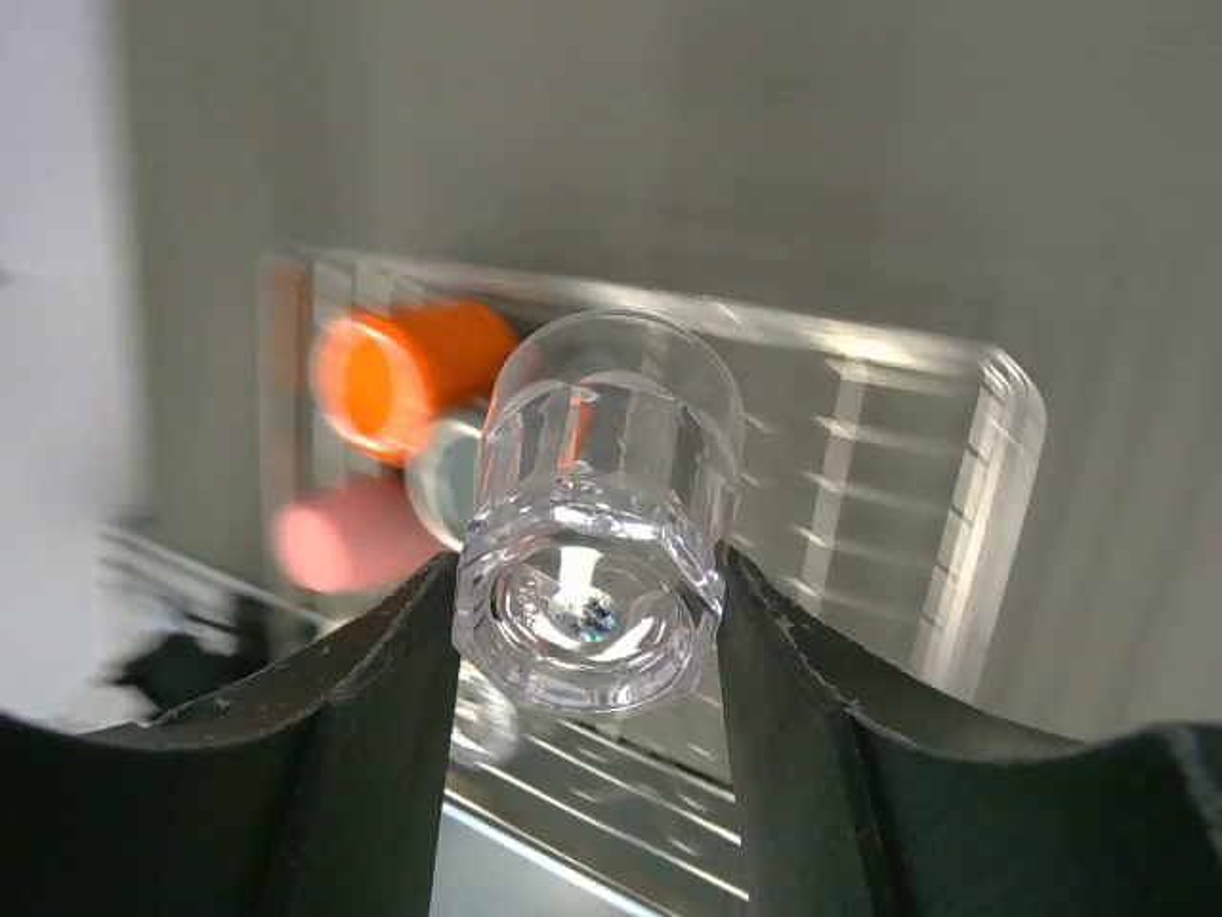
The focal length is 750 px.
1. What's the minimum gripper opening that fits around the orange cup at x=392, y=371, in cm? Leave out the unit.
7.5
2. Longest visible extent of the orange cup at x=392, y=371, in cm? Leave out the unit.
11.4
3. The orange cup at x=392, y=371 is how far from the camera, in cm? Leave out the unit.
41.1
